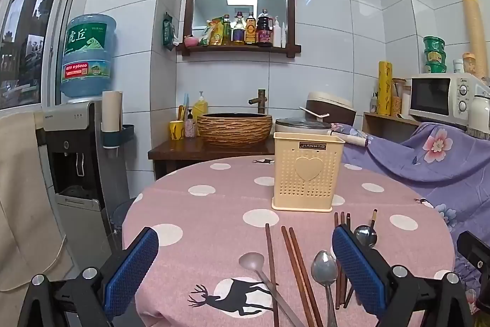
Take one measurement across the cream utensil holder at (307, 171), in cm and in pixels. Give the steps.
True size ≈ 13.0 cm
Opposite edges: (274, 171), (338, 173)
Apparent size = √((338 - 274)² + (173 - 171)²) = 64 px
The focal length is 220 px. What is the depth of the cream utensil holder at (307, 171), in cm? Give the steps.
Distance = focal length × true size / apparent size = 220 × 13.0 / 64 = 44.7 cm
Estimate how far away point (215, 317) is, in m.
0.20
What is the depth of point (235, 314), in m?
0.20
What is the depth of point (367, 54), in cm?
122.5
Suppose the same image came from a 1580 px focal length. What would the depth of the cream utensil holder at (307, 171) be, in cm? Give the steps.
Distance = focal length × true size / apparent size = 1580 × 13.0 / 64 = 320.9 cm
